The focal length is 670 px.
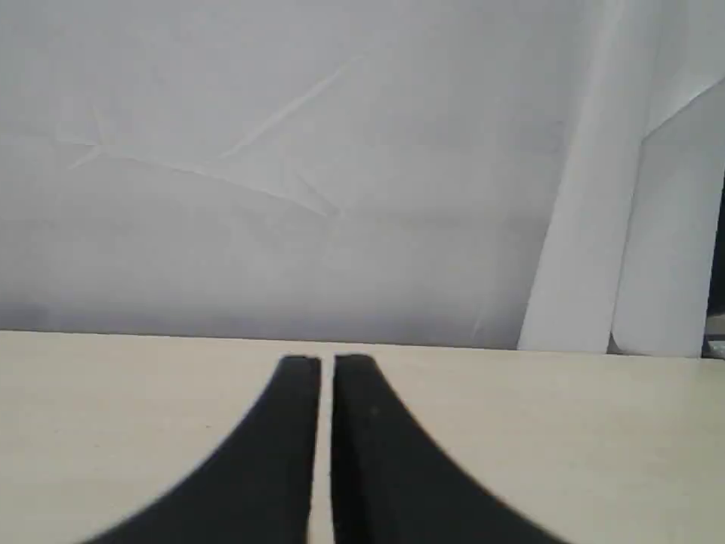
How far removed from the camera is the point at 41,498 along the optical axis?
43.4cm

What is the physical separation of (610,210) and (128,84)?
0.502 meters

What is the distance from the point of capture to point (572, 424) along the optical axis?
60.3cm

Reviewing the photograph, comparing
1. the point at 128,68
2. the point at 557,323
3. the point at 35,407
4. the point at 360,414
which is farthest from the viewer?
the point at 557,323

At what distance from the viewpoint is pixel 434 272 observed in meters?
0.746

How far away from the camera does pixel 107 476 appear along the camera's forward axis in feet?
1.514

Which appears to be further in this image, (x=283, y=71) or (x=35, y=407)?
(x=283, y=71)

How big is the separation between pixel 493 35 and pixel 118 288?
0.463 metres

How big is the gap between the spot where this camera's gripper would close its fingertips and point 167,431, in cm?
43.7

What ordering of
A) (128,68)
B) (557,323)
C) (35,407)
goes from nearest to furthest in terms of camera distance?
(35,407) → (128,68) → (557,323)

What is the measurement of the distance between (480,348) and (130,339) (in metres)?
0.385

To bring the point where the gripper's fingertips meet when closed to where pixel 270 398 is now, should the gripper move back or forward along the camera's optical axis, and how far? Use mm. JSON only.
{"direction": "back", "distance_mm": 23}

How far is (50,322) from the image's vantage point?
28.03 inches

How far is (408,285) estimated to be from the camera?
747mm

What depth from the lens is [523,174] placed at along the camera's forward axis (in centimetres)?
72.1

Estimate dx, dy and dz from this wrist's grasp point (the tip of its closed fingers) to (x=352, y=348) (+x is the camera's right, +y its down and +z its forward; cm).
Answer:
(-0.5, 5.6, 58.4)

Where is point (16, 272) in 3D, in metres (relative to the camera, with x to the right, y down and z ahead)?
(-0.362, 0.001, 0.690)

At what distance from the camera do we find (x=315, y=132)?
67.9cm

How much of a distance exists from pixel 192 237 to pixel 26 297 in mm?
189

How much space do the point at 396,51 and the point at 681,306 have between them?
41.4 cm

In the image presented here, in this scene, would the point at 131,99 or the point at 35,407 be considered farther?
the point at 131,99

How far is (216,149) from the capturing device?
673mm

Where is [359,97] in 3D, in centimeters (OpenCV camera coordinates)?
(-0.3, -17.5, 67.2)

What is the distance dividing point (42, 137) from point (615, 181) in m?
0.577

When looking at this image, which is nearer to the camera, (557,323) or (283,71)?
(283,71)

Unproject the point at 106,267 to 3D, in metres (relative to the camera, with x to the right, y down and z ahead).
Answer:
(-0.270, -0.005, 0.700)

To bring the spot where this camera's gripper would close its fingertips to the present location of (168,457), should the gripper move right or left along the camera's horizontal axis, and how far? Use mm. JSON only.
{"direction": "left", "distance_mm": 136}
